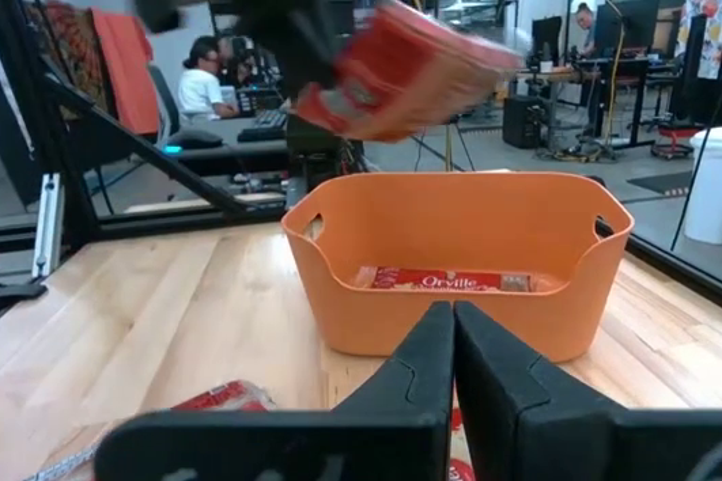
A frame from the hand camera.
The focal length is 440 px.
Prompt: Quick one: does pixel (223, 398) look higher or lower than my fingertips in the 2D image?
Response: lower

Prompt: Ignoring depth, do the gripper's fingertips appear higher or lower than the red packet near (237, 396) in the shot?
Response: higher

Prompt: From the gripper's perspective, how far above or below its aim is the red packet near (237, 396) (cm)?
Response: down: 16.5 centimetres

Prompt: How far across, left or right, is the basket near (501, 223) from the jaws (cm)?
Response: right: 8.2 centimetres

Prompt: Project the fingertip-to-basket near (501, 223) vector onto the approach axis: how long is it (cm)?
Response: 36.2 centimetres

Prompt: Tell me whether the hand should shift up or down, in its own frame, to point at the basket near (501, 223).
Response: down

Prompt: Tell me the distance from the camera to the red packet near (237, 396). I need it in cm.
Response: 32.3 centimetres

